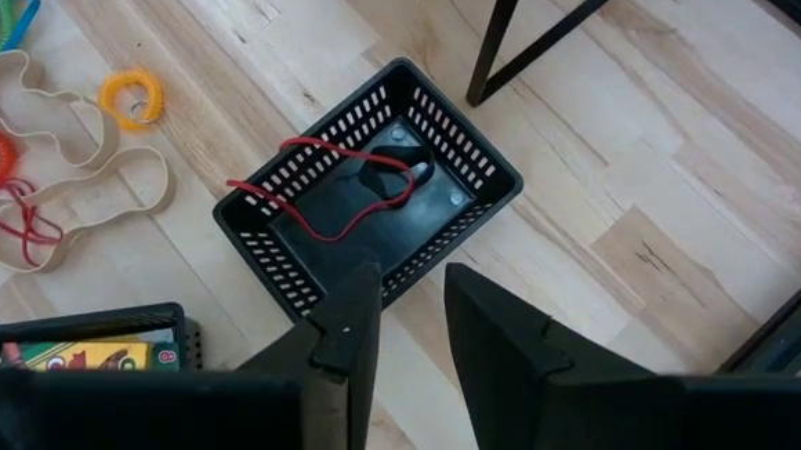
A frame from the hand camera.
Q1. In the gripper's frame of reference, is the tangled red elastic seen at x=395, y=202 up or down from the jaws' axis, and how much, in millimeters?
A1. down by 53 millimeters

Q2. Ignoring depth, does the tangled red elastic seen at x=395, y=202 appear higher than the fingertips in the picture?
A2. yes

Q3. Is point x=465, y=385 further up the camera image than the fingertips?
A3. no

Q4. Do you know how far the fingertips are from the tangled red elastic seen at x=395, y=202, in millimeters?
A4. 205 millimeters

